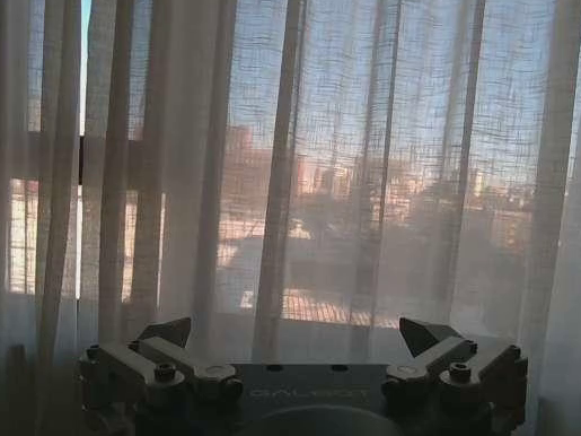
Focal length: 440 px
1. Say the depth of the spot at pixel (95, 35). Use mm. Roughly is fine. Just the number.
1012
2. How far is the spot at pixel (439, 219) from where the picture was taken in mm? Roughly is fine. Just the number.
1063
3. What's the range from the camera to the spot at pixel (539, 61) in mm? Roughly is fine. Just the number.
1084
